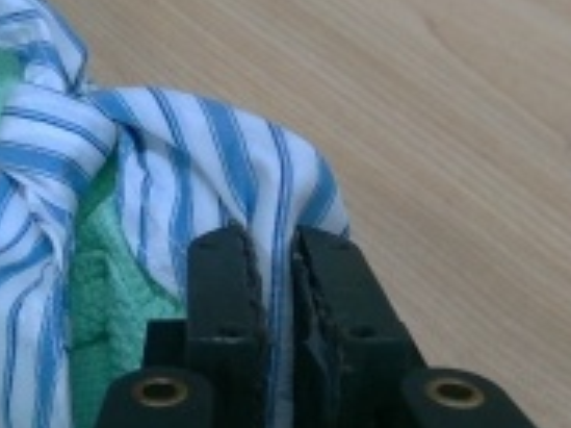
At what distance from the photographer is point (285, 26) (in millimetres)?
212

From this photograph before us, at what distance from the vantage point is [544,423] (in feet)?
0.520

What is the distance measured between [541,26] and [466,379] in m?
0.175

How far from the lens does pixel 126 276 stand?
96 mm

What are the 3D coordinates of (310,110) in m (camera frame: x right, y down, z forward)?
(0.007, -0.029, 0.197)

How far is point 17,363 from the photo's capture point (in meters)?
0.089

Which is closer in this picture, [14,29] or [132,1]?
[14,29]

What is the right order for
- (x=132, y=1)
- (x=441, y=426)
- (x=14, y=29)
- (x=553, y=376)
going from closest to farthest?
(x=441, y=426) < (x=14, y=29) < (x=553, y=376) < (x=132, y=1)

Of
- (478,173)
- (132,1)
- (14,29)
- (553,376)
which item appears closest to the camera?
(14,29)

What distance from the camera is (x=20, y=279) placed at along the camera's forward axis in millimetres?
93

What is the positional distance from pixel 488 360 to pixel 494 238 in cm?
3.3

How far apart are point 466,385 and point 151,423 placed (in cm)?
3.2

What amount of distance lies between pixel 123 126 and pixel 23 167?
0.016 metres

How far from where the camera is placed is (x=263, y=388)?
77mm

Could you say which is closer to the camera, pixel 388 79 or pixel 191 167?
pixel 191 167

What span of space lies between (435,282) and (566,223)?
0.040 m

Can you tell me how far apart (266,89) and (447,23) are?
62 mm

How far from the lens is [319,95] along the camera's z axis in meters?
0.200

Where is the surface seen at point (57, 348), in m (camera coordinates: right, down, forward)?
(-0.032, 0.019, 0.091)

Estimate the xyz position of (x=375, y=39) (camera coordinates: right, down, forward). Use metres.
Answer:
(0.027, -0.053, 0.212)

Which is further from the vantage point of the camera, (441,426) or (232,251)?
(232,251)

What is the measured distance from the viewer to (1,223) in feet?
0.317

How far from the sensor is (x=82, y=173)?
9.8cm
